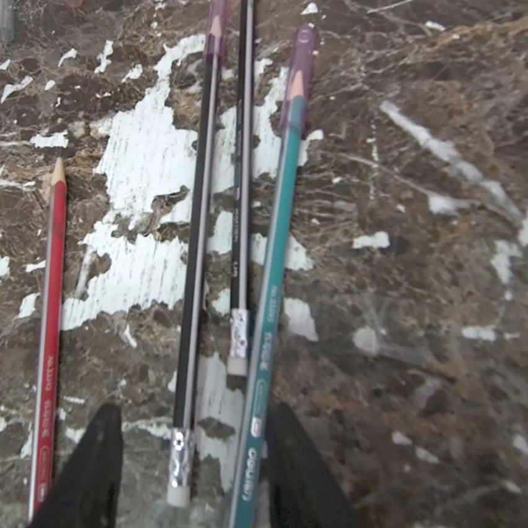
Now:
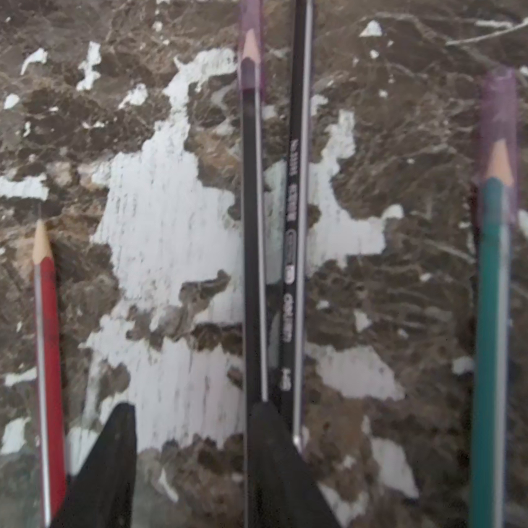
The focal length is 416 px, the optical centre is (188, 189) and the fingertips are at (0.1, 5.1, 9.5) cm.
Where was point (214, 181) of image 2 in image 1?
[183, 125]
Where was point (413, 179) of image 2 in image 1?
[333, 111]
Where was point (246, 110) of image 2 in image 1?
[208, 72]
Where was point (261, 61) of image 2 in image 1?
[222, 37]
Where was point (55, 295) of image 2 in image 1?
[64, 209]
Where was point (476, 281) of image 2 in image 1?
[376, 180]
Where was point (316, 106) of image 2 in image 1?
[263, 67]
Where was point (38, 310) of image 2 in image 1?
[50, 217]
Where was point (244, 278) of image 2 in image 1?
[196, 186]
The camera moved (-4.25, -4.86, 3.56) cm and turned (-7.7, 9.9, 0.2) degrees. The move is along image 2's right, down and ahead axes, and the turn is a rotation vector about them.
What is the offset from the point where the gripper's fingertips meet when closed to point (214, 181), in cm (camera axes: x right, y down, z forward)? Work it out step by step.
Match in image 1: (183, 125)
Lens distortion: small
Corrected for the turn = (183, 125) rotated by (7.7, -9.9, -0.2) degrees = (108, 65)
Disparity in y = 65 − 181 = -116 px
Pixels from centre = 65 − 189 = -124 px
Depth = (focal length × move down − pixels from centre × move ahead) ÷ disparity = (416 × (-4.86) − (-124) × 3.56) ÷ (-116) = (-2021.76 − (-441.44)) ÷ (-116) = -1580.32 ÷ (-116) = 13.6 cm
Right of the camera = (x − centre x) × depth ÷ focal length = (214 − 188) × 13.6 ÷ 416 = 0.8 cm
Down from the camera = (y − centre y) × depth ÷ focal length = (181 − 189) × 13.6 ÷ 416 = -0.3 cm
From the fingertips = (right, down, depth) − fingertips = (0.8, -0.3, 13.6) − (0.1, 5.1, 9.5) = (0.7, -5.4, 4.1) cm
Would closing now pinch that exact spot? no
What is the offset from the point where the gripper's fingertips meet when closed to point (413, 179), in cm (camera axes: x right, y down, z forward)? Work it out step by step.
Match in image 1: (333, 111)
Lens distortion: small
Corrected for the turn = (333, 111) rotated by (7.7, -9.9, -0.2) degrees = (259, 56)
Disparity in x = 259 − 413 = -154 px
Pixels from centre = 259 − 188 = 71 px
Depth = (focal length × move right − pixels from centre × move ahead) ÷ disparity = (416 × (-4.25) − 71 × 3.56) ÷ (-154) = (-1768 − 252.76) ÷ (-154) = -2020.76 ÷ (-154) = 13.1 cm
Right of the camera = (x − centre x) × depth ÷ focal length = (413 − 188) × 13.1 ÷ 416 = 7.1 cm
Down from the camera = (y − centre y) × depth ÷ focal length = (179 − 189) × 13.1 ÷ 416 = -0.3 cm
From the fingertips = (right, down, depth) − fingertips = (7.1, -0.3, 13.1) − (0.1, 5.1, 9.5) = (7.0, -5.4, 3.6) cm
Would closing now pinch that exact spot? no
